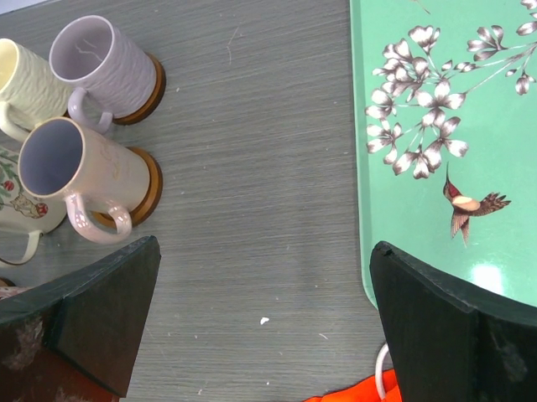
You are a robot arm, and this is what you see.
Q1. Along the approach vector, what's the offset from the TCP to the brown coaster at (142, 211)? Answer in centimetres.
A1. 20.2 centimetres

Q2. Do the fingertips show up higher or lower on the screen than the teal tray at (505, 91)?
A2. lower

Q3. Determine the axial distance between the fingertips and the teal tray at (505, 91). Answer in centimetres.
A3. 24.1 centimetres

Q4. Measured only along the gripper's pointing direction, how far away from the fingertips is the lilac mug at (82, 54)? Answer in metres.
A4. 0.357 metres

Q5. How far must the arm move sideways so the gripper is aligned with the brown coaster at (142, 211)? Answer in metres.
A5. 0.155 metres to the left

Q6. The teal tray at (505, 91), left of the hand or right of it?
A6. right

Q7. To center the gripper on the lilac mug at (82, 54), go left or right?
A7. left

